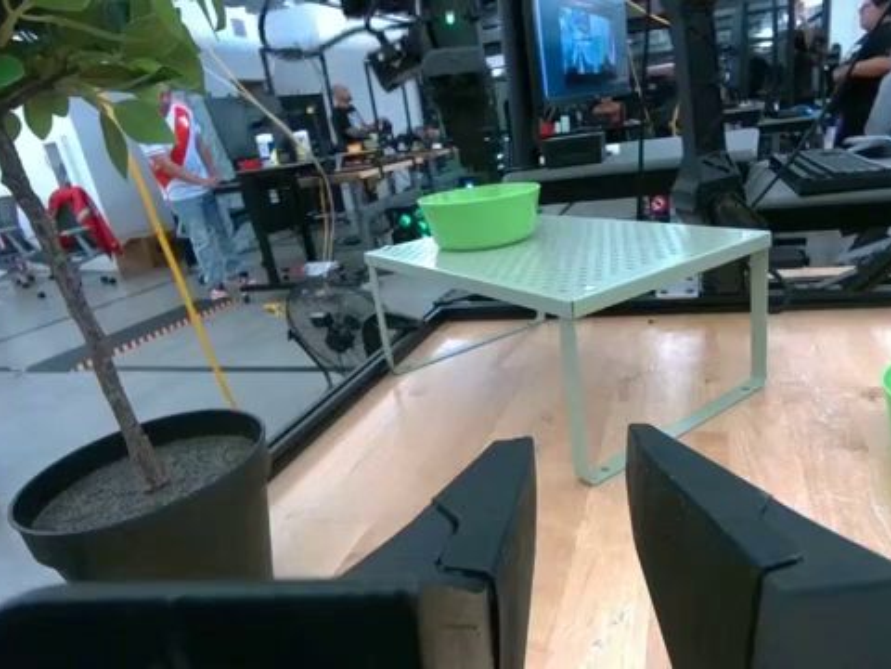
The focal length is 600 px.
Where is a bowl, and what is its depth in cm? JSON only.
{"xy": [481, 210], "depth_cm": 53.4}
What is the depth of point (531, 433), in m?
0.50
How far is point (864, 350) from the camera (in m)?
0.56
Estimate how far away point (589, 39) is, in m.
1.11
